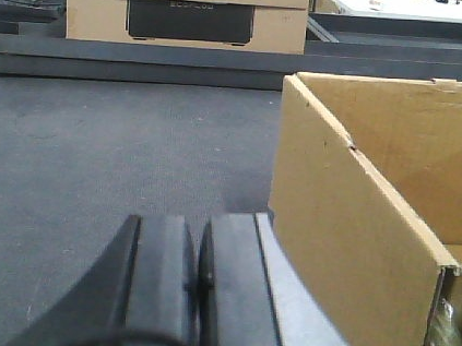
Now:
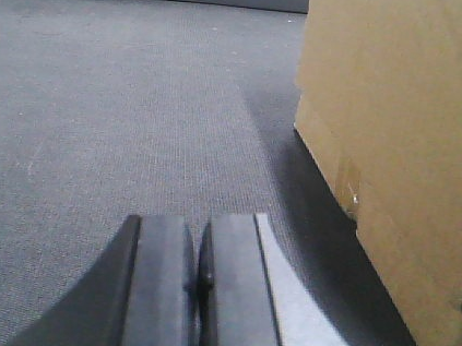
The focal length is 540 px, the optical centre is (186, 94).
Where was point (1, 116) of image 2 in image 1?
[2, 248]
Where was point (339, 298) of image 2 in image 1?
out of view
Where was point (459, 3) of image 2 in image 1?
[382, 226]
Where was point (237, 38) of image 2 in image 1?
[220, 129]
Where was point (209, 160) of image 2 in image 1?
hidden
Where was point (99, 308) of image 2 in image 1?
on the gripper
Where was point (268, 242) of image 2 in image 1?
on the gripper
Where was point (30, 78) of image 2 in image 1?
[27, 196]
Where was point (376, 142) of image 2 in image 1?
[331, 303]
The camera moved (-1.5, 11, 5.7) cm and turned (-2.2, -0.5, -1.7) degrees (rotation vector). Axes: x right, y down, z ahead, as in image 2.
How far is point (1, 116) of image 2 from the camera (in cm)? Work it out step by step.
Match in image 1: (2, 248)
Lens distortion: small
Without the rotation = (2, 248) rotated by (2.2, 0.5, 1.7) degrees = (5, 220)
Shift in y = 220 - 116 = 104 px
Pixels from centre = 220 - 94 = 126 px
Depth = (focal length * move down - pixels from centre * move ahead) / shift = (540 * 11 - 126 * 5.7) / 104 = (5940 - 718.2) / 104 = 5221.8 / 104 = 50.2 cm
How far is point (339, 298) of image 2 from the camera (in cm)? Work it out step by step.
Match in image 1: out of view, so can't triangulate
Depth by eye: about 32.1 cm
